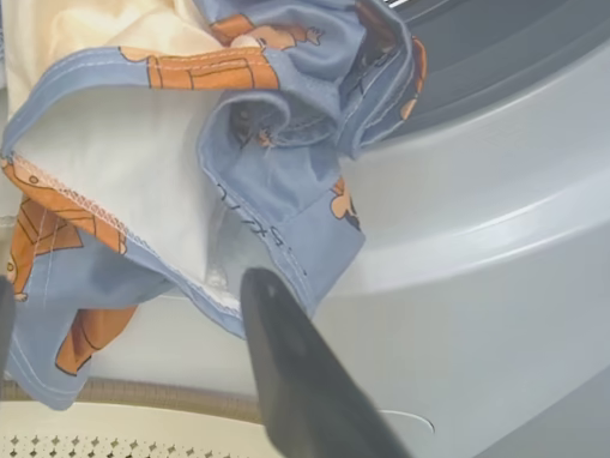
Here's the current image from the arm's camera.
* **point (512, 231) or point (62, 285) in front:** Point (62, 285).
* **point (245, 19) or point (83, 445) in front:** Point (245, 19).
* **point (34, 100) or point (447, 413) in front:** Point (34, 100).
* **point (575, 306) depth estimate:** 0.341m.
